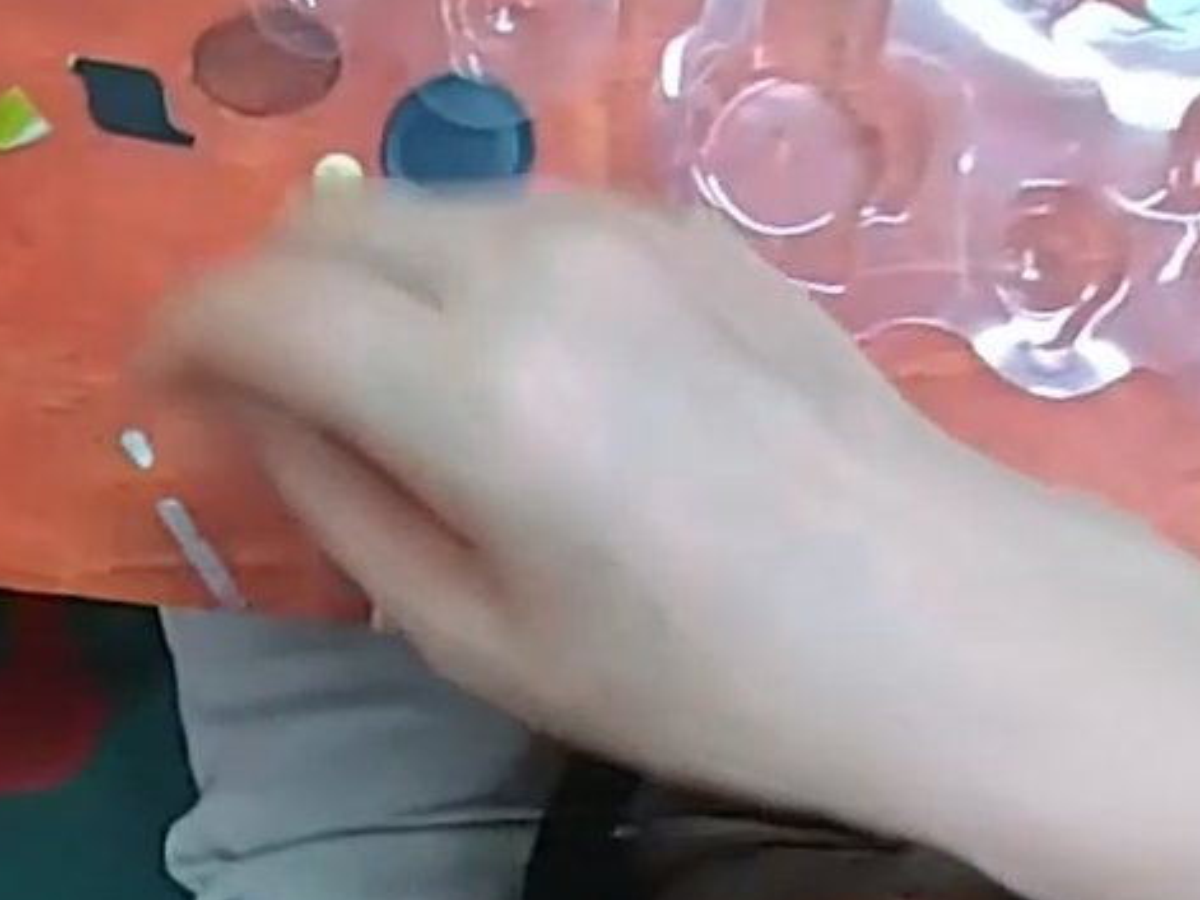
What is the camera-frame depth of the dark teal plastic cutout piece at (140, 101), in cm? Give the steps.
Opposite edges: (73, 59), (194, 143)
Physical size parallel to the image plane ≈ 3.2 cm
Size in pixels = sqrt((194 - 73)^2 + (143 - 59)^2) = 147 px
Focal length ≈ 1570 px
Distance = focal length * physical size / size in pixels = 1570 * 3.2 / 147 = 34.2 cm
